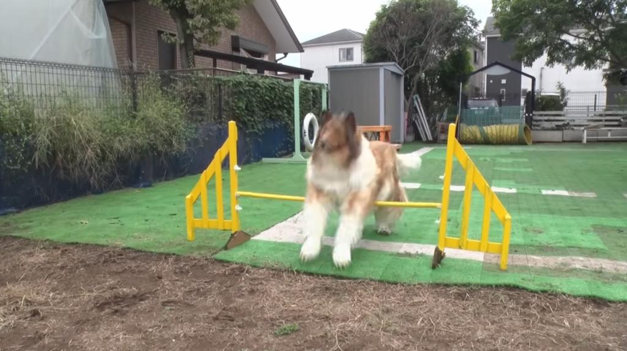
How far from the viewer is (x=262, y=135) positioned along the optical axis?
12.0 meters

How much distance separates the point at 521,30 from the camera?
18078 mm

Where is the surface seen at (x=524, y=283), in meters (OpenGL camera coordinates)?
(1.60, -0.82, -3.66)

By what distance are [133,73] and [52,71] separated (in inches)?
61.2

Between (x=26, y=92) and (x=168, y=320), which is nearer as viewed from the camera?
(x=168, y=320)

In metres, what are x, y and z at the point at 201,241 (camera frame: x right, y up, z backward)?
(-1.17, -0.69, -5.01)

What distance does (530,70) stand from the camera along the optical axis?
3672 cm

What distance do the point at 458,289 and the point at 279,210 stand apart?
3.16 meters

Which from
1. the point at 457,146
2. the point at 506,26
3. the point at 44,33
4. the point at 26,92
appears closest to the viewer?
the point at 457,146

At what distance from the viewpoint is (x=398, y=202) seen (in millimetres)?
4652

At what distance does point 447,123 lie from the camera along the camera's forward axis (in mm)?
20172

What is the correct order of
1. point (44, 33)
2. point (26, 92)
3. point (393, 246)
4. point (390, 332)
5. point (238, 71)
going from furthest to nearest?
point (238, 71)
point (44, 33)
point (26, 92)
point (393, 246)
point (390, 332)

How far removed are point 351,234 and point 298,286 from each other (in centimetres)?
66

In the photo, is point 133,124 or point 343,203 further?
point 133,124

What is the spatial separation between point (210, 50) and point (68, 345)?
13.1 metres

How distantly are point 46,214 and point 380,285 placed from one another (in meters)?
4.79

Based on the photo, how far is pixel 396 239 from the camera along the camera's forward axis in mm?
4988

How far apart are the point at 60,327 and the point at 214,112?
7.50m

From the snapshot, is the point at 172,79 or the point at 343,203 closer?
the point at 343,203

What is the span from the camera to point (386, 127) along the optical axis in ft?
41.2

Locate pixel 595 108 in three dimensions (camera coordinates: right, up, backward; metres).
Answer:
(12.34, 2.95, -21.08)

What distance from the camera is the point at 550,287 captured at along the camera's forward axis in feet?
11.8

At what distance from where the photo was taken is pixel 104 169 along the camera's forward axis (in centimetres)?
757
